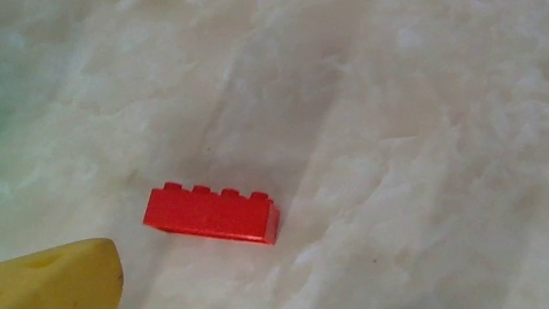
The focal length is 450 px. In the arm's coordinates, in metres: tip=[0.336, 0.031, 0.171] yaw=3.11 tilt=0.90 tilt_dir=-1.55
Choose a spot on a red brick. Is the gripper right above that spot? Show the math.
Red brick: pixel (212, 213)
Going straight down, the gripper lands at: (360, 288)
Offset right in the picture: about -0.074 m
Offset up in the picture: about 0.035 m
Picture right, in the arm's axes = (cos(yaw), sin(yaw)) = (cos(3.11), sin(3.11)) = (-1.000, 0.032)
Picture up, in the arm's axes = (-sin(yaw), cos(yaw)) = (-0.032, -1.000)
Move = offset right * picture right + offset up * picture up = -0.074 * (-1.000, 0.032) + 0.035 * (-0.032, -1.000) = (0.073, -0.037) m
Goal = tip + move = (0.336, 0.031) + (0.073, -0.037) = (0.409, -0.006) m
Length of the move = sqrt(0.073^2 + (-0.037)^2) = 0.082 m
Lined up (within 0.02 m)? 0.082 >= 0.02, so no
